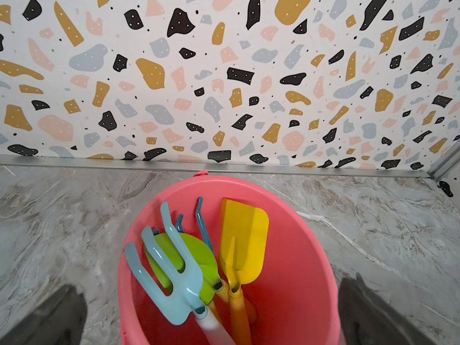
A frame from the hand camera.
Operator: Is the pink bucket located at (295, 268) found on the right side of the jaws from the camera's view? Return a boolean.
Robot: True
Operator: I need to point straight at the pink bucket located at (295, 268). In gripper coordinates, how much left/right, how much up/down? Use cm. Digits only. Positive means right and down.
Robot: (9.8, 16.8)
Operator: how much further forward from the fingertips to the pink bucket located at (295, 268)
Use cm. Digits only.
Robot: 15.1
